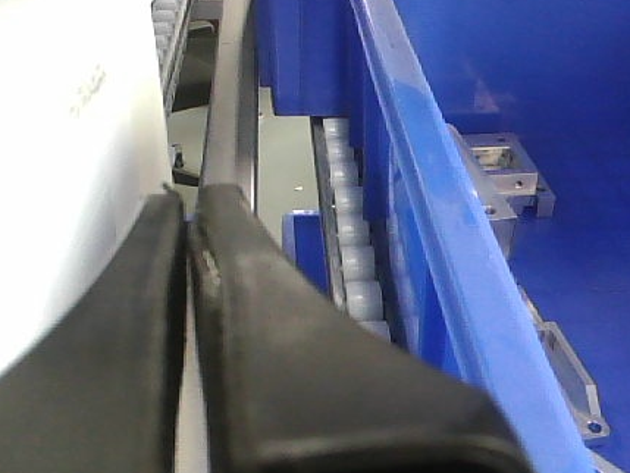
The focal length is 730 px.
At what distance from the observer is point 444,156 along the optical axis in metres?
0.23

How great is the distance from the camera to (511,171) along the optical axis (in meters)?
0.47

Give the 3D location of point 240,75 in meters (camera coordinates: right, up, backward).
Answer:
(-0.061, 0.132, -0.599)

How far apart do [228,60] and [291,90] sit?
9.0 cm

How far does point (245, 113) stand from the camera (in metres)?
0.56

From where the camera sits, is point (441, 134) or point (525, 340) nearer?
point (525, 340)

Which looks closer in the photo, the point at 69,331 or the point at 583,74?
the point at 69,331

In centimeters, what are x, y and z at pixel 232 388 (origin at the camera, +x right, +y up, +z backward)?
(-0.7, -1.4, -6.6)

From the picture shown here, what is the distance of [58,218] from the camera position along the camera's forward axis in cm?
24.1

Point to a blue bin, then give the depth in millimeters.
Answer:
(596, 222), 466 millimeters

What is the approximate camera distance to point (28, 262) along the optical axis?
0.22 m

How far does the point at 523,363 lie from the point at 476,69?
1.290 feet

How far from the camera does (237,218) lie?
110 mm

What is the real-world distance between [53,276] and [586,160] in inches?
16.00

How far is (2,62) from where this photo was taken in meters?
0.18

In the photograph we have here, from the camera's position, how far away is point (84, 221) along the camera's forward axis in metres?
0.28

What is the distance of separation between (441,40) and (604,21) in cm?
11.6

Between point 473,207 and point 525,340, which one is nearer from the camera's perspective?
point 525,340
